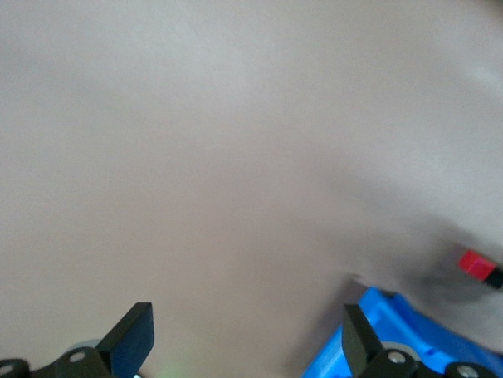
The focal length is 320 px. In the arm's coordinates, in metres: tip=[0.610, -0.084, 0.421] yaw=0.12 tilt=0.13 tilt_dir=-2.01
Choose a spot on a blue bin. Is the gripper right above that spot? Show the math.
Blue bin: pixel (395, 321)
Going straight down, the gripper lands at: (278, 190)
Gap right in the picture ~ 0.186 m
Gap up in the picture ~ -0.198 m
Picture right, in the arm's axes = (cos(yaw), sin(yaw)) = (cos(0.12), sin(0.12)) = (0.993, 0.120)
Picture up, in the arm's axes = (-sin(yaw), cos(yaw)) = (-0.120, 0.993)
Move = gap right * picture right + gap up * picture up = 0.186 * (0.993, 0.120) + (-0.198) * (-0.120, 0.993) = (0.208, -0.174) m
Target = tip + move = (0.610, -0.084) + (0.208, -0.174) = (0.818, -0.258) m
Length of the move = sqrt(0.208**2 + (-0.174)**2) = 0.271 m
Lined up (within 0.02 m)? 0.271 >= 0.02, so no
